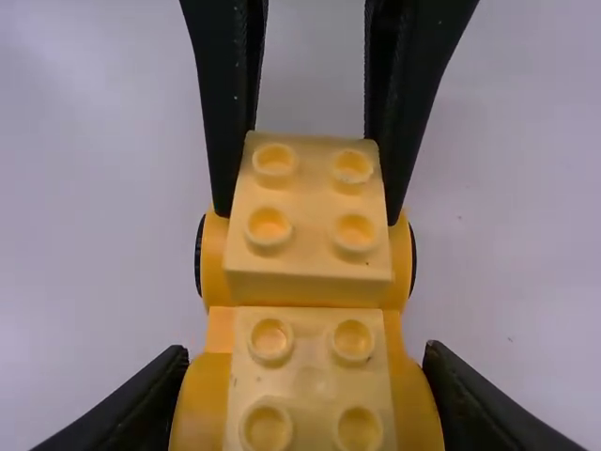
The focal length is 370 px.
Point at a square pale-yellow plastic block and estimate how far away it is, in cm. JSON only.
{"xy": [310, 380], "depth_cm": 7.0}
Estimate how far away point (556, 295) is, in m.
0.12
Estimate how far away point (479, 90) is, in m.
0.18
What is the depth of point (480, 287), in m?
0.12
